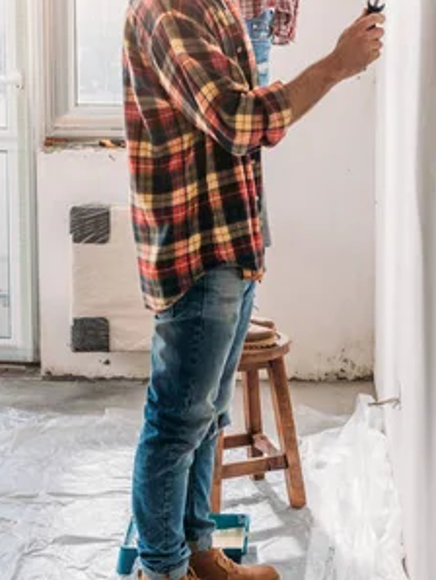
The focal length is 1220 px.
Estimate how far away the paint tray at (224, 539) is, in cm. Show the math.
Edge pixels: (118, 550), (249, 536)
Physical size: about 28.1 cm
Apparent size = sqrt((249 - 118)^2 + (550 - 536)^2) = 132 px
Depth = focal length * physical size / apparent size = 1220 * 28.1 / 132 = 259.7 cm
